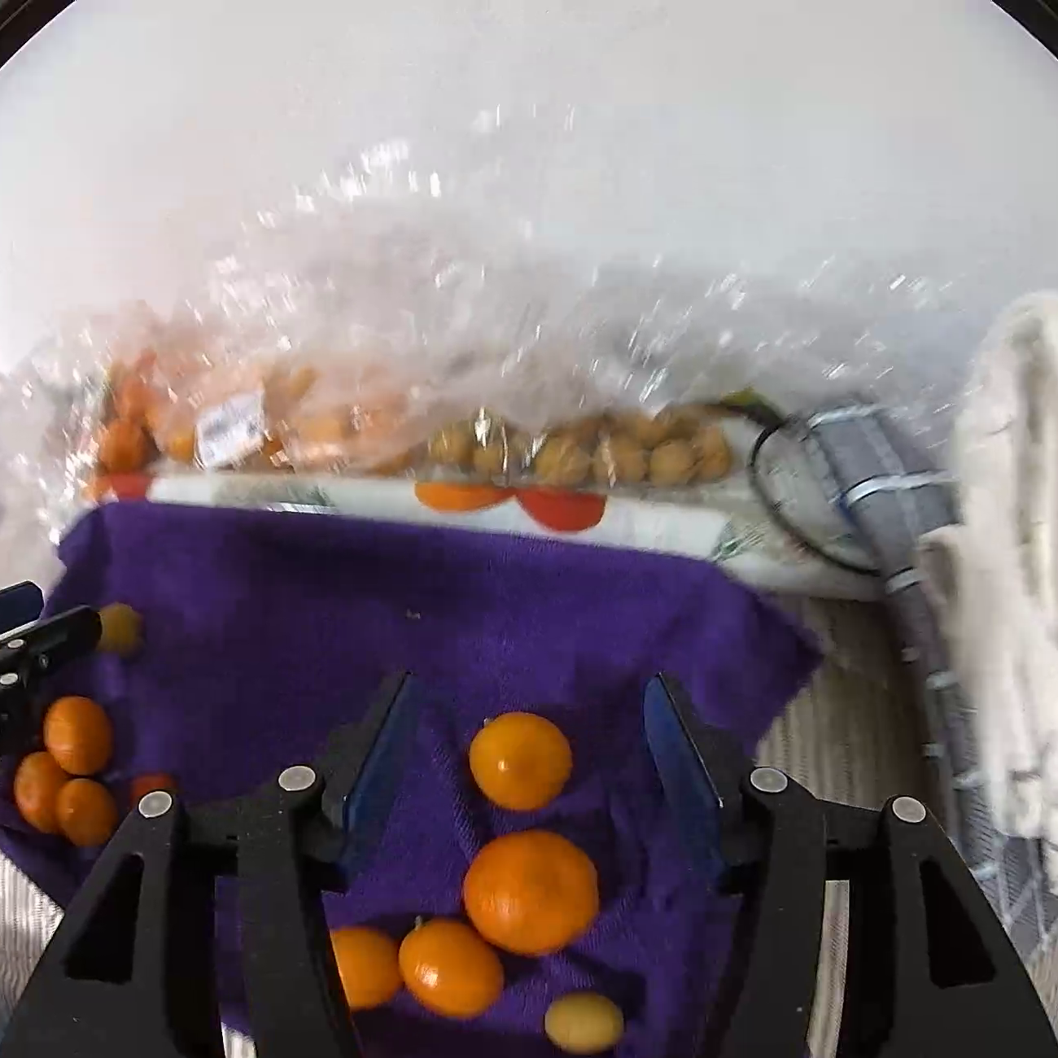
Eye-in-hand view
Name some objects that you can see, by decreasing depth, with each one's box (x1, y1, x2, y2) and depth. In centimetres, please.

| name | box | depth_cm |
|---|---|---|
| orange fruit | [114, 374, 156, 423] | 24.1 |
| orange fruit | [98, 418, 149, 474] | 23.6 |
| brown round fruit | [649, 440, 696, 487] | 23.4 |
| brown round fruit | [531, 434, 591, 487] | 23.1 |
| yellow-green fruit | [98, 603, 142, 657] | 18.4 |
| orange fruit | [130, 772, 177, 807] | 15.7 |
| orange fruit | [469, 712, 572, 811] | 15.1 |
| orange fruit | [463, 830, 599, 955] | 11.9 |
| orange fruit | [399, 919, 504, 1019] | 11.3 |

